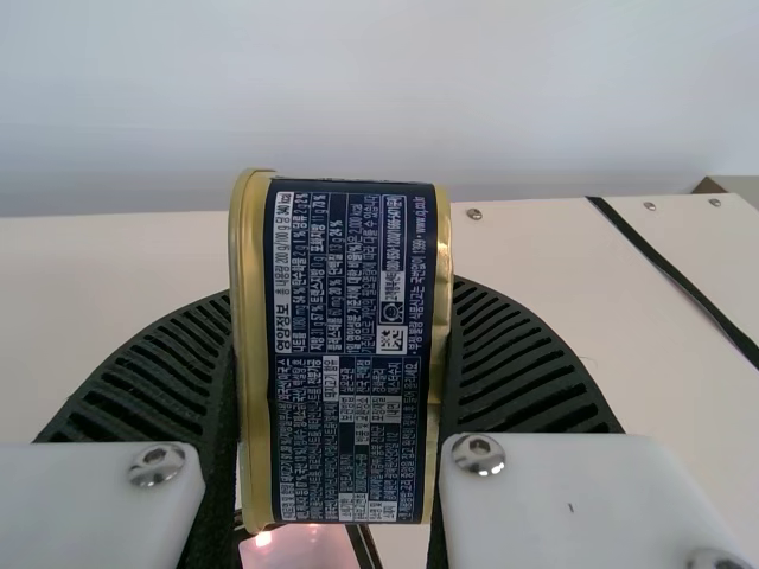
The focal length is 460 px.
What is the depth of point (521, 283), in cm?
35.8
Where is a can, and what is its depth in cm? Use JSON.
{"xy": [344, 356], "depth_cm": 10.2}
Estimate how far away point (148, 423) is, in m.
0.079
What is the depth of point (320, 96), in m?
0.348
